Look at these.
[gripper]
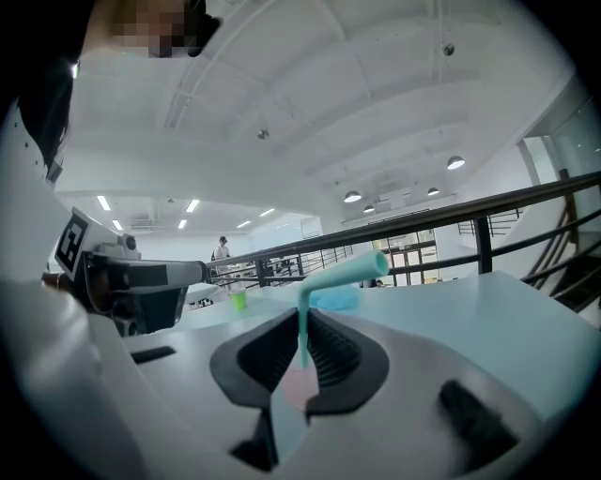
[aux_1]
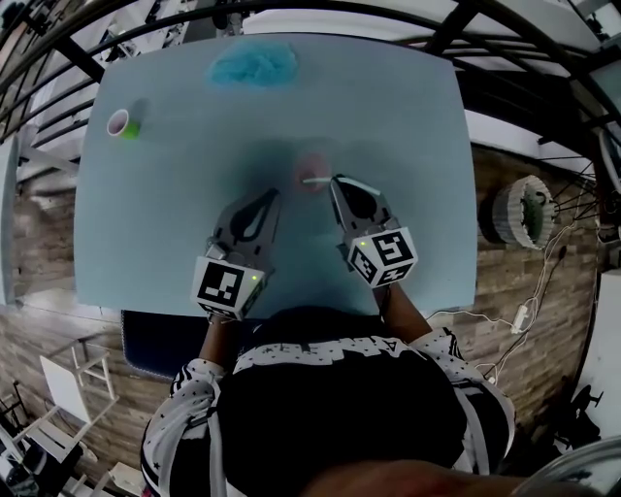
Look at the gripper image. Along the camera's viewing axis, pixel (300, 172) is 4.8 m out.
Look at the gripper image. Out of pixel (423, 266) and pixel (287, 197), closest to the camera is pixel (423, 266).
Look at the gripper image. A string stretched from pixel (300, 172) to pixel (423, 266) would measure 5.0 m.
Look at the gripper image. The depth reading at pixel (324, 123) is 2.9 m.
